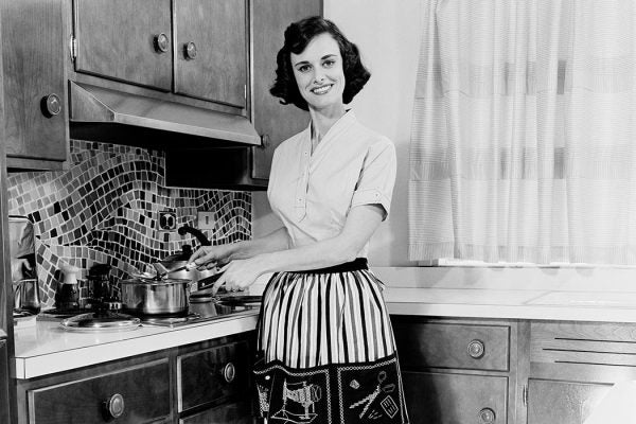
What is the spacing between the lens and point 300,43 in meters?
2.20

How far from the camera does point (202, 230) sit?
9.74 ft

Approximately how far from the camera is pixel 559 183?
9.35ft

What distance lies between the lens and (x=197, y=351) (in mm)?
1993

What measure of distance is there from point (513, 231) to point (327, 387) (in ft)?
3.73

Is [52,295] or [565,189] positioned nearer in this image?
[52,295]

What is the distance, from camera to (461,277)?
9.96 feet

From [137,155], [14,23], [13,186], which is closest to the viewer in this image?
[14,23]

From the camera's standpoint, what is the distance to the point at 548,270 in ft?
9.56

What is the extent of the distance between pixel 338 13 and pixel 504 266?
128cm

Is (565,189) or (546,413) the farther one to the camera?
(565,189)

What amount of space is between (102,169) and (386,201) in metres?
0.98

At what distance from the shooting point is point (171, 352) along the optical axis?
1896 mm

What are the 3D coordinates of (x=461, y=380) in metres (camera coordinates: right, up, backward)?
(0.46, -0.54, -2.43)

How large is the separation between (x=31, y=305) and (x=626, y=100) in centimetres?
211

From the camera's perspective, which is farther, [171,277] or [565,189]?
[565,189]

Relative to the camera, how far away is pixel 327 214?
7.00 ft

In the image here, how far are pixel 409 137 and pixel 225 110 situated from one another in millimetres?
890

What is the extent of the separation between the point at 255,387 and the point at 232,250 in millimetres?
448

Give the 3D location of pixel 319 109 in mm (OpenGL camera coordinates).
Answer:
(5, 301, -2225)

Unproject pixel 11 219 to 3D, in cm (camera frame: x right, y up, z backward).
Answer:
(-77, -2, -191)

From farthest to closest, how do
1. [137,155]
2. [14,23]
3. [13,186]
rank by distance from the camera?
1. [137,155]
2. [13,186]
3. [14,23]

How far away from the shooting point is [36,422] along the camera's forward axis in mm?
1520
